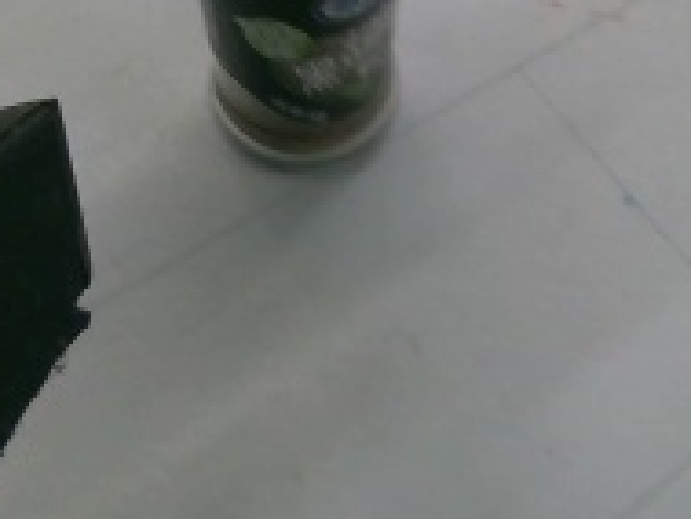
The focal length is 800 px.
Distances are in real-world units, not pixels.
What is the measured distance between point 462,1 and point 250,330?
98 mm

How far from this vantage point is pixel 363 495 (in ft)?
0.497

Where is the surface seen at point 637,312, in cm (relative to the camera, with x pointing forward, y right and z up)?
(16.4, 6.2, -1.1)

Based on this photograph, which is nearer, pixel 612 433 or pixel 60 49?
pixel 612 433

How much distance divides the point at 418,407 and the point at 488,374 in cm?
1.6

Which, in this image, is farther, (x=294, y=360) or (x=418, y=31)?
(x=418, y=31)

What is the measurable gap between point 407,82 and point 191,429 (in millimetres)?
91

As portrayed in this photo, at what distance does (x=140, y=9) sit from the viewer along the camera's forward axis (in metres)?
0.194

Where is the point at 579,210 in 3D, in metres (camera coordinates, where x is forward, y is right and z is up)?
(0.173, 0.053, 0.011)

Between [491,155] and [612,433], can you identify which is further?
[491,155]

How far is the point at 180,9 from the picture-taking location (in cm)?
19.4

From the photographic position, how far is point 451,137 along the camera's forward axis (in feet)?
0.592

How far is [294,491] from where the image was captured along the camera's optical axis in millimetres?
152

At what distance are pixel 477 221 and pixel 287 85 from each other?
0.052 m

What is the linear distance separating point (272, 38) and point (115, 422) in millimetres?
78

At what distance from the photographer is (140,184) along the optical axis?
177mm

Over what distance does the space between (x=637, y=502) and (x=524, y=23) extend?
0.115 metres

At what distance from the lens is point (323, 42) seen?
5.34 inches

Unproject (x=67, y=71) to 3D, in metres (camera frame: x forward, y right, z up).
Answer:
(0.188, -0.063, 0.044)

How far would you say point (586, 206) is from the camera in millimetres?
174

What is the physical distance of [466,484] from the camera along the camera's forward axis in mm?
152
